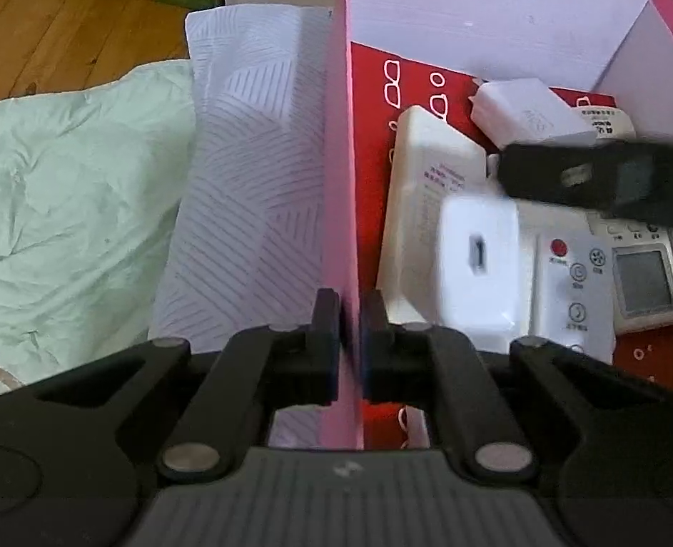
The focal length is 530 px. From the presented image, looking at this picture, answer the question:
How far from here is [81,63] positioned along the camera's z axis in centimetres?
75.2

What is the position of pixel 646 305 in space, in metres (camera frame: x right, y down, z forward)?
(0.168, 0.024, 0.256)

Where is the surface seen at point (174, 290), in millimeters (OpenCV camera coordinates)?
(-81, 10, 259)

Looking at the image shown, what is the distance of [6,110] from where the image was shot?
24.44 inches

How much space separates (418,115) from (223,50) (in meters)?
0.172

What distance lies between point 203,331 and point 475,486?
20.6 cm

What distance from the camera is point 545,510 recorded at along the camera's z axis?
0.175 ft

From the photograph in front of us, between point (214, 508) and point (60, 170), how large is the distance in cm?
69.9

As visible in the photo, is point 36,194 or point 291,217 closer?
point 291,217

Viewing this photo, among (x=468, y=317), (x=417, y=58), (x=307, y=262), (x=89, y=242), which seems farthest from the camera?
(x=89, y=242)

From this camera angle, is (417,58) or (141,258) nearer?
(417,58)

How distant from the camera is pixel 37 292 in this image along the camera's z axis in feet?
1.845

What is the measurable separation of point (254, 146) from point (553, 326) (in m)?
0.185

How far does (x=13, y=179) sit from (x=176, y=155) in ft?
0.758

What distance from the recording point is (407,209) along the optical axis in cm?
23.5

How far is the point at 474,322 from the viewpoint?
0.181 m

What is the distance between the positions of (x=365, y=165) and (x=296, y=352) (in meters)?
0.169

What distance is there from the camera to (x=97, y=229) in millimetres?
614

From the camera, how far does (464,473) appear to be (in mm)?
62

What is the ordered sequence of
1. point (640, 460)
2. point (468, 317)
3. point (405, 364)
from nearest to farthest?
point (640, 460) → point (405, 364) → point (468, 317)

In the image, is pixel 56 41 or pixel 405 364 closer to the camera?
pixel 405 364

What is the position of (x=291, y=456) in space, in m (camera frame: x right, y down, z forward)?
(-0.006, 0.023, 0.065)

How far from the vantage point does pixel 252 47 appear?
1.089ft
